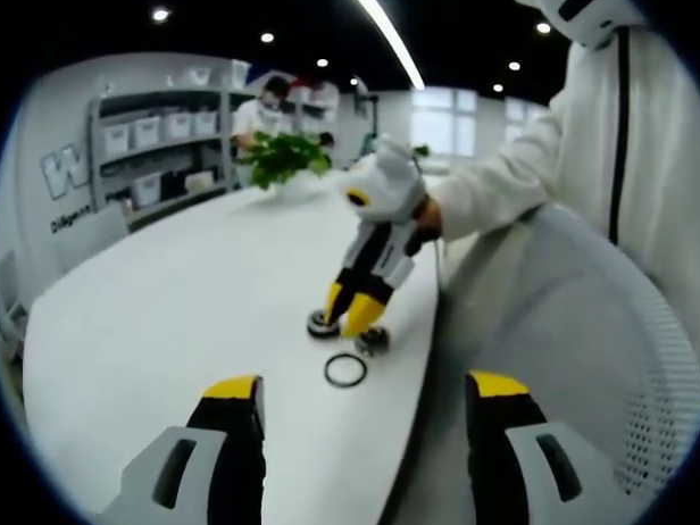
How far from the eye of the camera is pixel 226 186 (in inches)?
86.35

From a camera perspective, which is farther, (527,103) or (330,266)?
(527,103)

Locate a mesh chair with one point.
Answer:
(577, 327)

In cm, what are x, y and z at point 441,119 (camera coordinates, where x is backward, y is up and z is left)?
(-416.6, 299.6, -188.3)

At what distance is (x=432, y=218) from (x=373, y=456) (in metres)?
0.249

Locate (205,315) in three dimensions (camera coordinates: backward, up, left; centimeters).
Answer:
(-31.5, -7.9, 22.1)

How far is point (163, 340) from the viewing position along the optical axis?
25.6 centimetres

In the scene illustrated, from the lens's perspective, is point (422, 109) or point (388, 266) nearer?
point (388, 266)

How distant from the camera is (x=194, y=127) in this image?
167.8cm

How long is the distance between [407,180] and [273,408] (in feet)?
0.835

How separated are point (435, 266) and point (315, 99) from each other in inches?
167.98

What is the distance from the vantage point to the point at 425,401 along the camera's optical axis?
216 mm

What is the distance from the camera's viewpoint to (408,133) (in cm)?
450.0

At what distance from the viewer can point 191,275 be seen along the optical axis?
1.375ft

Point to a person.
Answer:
[265, 106]

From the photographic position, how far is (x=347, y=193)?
23.2 cm

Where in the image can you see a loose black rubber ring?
(346,371)

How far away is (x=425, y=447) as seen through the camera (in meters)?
0.162

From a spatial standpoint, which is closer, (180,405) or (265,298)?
(180,405)

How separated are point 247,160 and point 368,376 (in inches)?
34.80

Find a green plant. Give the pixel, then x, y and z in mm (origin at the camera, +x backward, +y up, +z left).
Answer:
(284, 157), at (-815, 389, 244)
